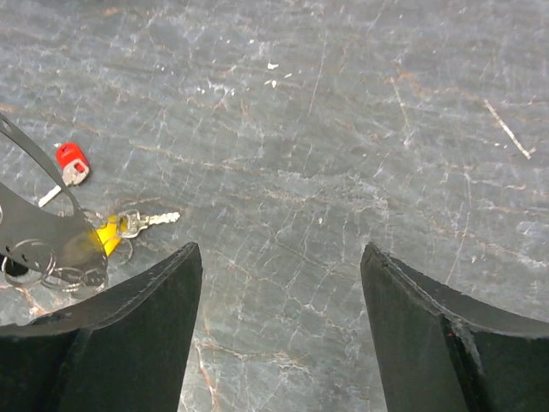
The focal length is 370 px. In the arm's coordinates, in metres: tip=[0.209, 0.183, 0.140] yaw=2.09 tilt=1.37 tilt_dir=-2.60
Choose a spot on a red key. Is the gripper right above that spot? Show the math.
Red key: at (70, 154)
Where the gripper would land: (297, 316)
Error right in the image ≈ -0.211 m
Error up in the image ≈ 0.149 m
Image right, in the arm's axes = (cos(yaw), sin(yaw)) = (cos(2.09), sin(2.09)) = (-0.496, 0.868)
Image up, in the arm's axes = (-sin(yaw), cos(yaw)) = (-0.868, -0.496)
Move = error right × image right + error up × image up = -0.211 × (-0.496, 0.868) + 0.149 × (-0.868, -0.496) = (-0.025, -0.257) m
New position = tip + move = (0.209, 0.183) + (-0.025, -0.257) = (0.184, -0.074) m
Distance to move = √((-0.025)² + (-0.257)²) = 0.258 m
Lined up (within 0.02 m)? 0.258 ≥ 0.02, so no
